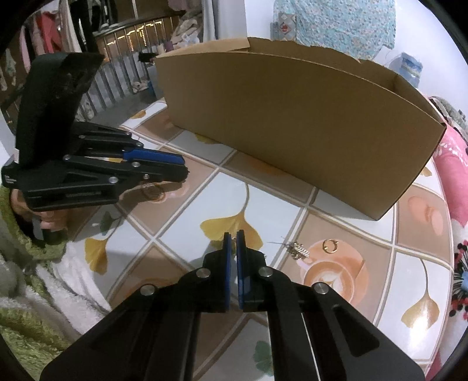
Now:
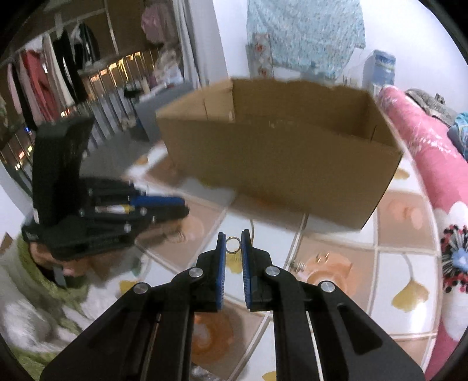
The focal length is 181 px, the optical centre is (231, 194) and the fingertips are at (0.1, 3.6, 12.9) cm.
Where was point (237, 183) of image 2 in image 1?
[238, 143]
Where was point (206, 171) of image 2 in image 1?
[204, 126]
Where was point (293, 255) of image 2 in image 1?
[294, 236]
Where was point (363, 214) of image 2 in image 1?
[382, 203]
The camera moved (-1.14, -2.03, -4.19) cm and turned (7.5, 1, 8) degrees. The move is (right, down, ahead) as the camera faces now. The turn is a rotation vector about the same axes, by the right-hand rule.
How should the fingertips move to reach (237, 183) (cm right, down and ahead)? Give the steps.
Same point in image 1: (238, 143)
Lens distortion: too large to triangulate
Depth by eye ~ 23.7 cm
Right of the camera = (x - centre x) * depth / focal length = (237 - 231) * 23.7 / 181 = 0.8 cm
Down from the camera = (y - centre y) * depth / focal length = (183 - 194) * 23.7 / 181 = -1.4 cm
From the fingertips = (right, down, depth) - fingertips = (0.8, -1.4, 23.7) - (0.1, 3.6, 12.9) = (0.7, -5.0, 10.8) cm
Between the fingers? no
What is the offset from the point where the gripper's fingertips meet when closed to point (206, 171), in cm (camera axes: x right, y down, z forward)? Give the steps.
Same point in image 1: (204, 126)
Lens distortion: too large to triangulate
Depth by eye ~ 25.5 cm
Right of the camera ~ -3.7 cm
Down from the camera ~ -3.3 cm
From the fingertips = (right, down, depth) - fingertips = (-3.7, -3.3, 25.5) - (0.1, 3.6, 12.9) = (-3.8, -6.9, 12.6) cm
Between the fingers? no
